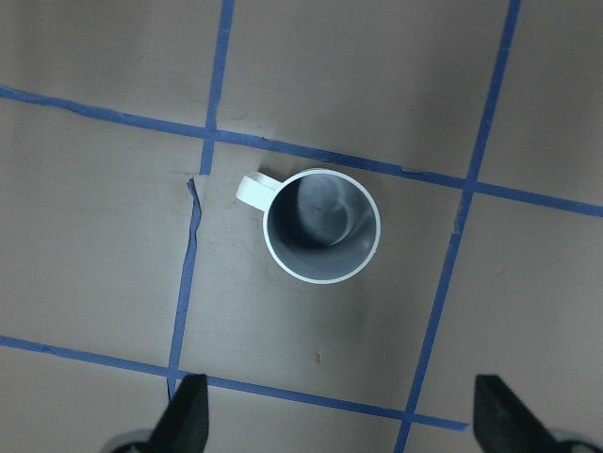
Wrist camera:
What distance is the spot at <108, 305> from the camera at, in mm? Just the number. 378
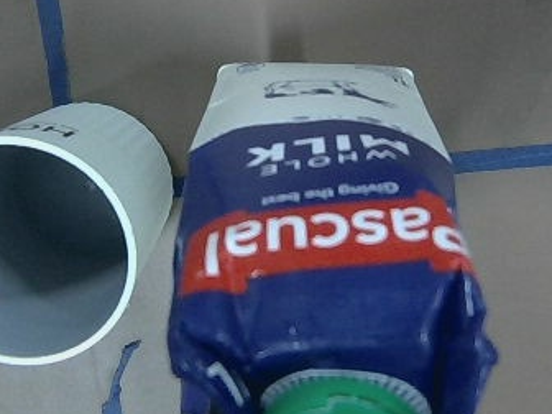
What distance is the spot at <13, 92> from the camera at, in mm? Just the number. 342
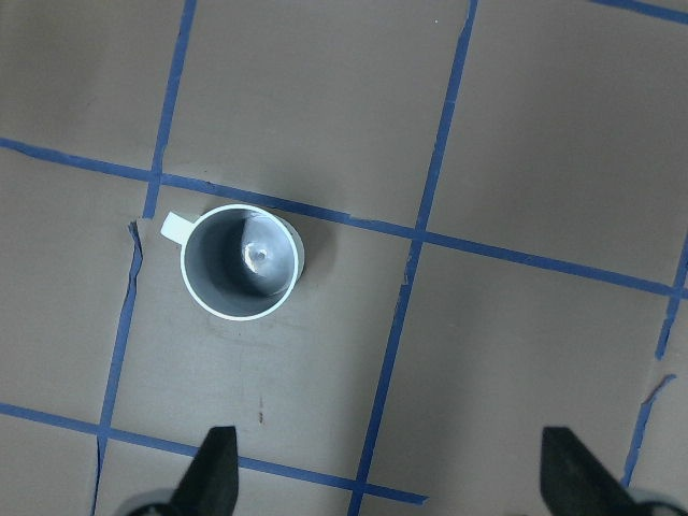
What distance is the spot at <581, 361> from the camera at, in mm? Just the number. 456
